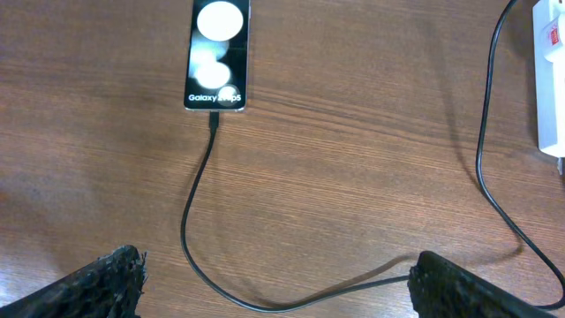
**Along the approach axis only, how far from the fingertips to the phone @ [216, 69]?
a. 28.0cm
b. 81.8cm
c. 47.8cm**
a

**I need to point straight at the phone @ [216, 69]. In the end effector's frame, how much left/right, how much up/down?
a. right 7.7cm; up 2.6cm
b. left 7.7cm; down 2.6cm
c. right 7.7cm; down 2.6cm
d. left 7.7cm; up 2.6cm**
d

